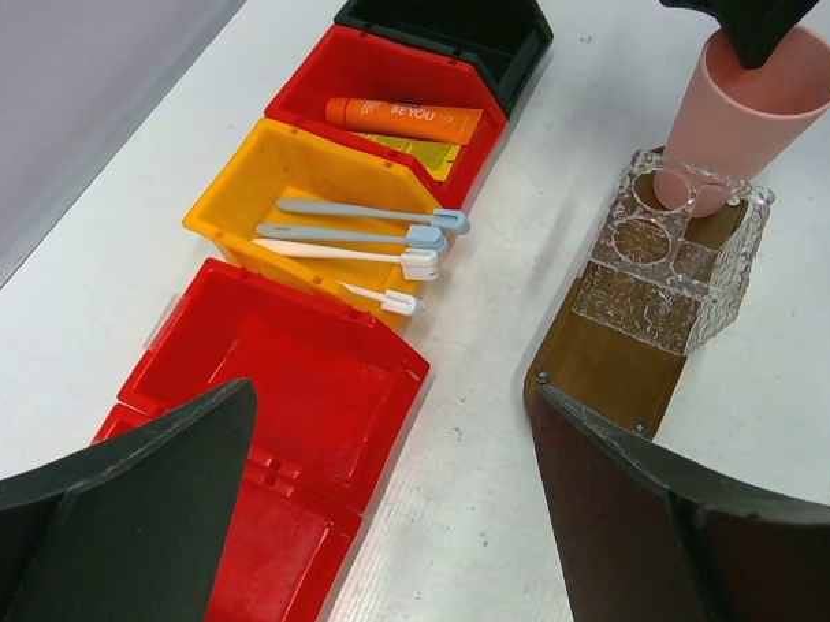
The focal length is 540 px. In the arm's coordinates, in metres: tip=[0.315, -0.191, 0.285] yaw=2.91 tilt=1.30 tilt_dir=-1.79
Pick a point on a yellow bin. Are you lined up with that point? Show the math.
Yellow bin: pixel (282, 163)
Spot straight below the gripper: (426, 506)
Offset right in the image ≈ -0.128 m
Offset up in the image ≈ 0.290 m
Image right, in the arm's axes = (cos(yaw), sin(yaw)) = (cos(2.91), sin(2.91)) = (-0.973, 0.230)
Image up, in the arm's axes = (-sin(yaw), cos(yaw)) = (-0.230, -0.973)
Move = offset right × image right + offset up × image up = -0.128 × (-0.973, 0.230) + 0.290 × (-0.230, -0.973) = (0.058, -0.312) m
New position = tip + move = (0.315, -0.191) + (0.058, -0.312) = (0.373, -0.503) m
Distance to move = √(0.058² + (-0.312)²) = 0.317 m
Lined up (within 0.02 m)? 0.317 ≥ 0.02, so no
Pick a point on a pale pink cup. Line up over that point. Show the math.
Pale pink cup: pixel (741, 116)
Spot straight below the gripper: (426, 506)
Offset right in the image ≈ 0.204 m
Offset up in the image ≈ 0.219 m
Image right, in the arm's axes = (cos(yaw), sin(yaw)) = (cos(2.91), sin(2.91)) = (-0.973, 0.230)
Image up, in the arm's axes = (-sin(yaw), cos(yaw)) = (-0.230, -0.973)
Move = offset right × image right + offset up × image up = 0.204 × (-0.973, 0.230) + 0.219 × (-0.230, -0.973) = (-0.249, -0.166) m
New position = tip + move = (0.315, -0.191) + (-0.249, -0.166) = (0.066, -0.357) m
Distance to move = √((-0.249)² + (-0.166)²) = 0.299 m
Lined up before the move (within 0.02 m)? 0.299 ≥ 0.02, so no
